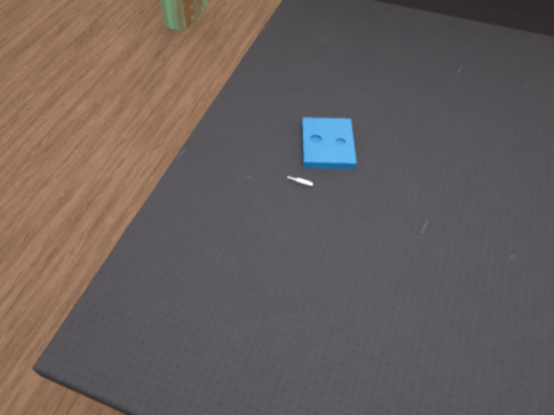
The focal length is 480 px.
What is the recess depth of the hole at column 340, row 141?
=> 4 mm
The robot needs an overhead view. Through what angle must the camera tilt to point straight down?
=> 37 deg
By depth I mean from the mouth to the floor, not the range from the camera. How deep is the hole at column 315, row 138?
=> 5 mm
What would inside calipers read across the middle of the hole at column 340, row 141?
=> 14 mm
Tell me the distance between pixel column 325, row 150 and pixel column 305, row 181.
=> 62 mm
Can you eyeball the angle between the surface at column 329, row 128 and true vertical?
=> 90 deg
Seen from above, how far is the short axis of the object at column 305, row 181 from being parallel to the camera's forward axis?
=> 20 deg
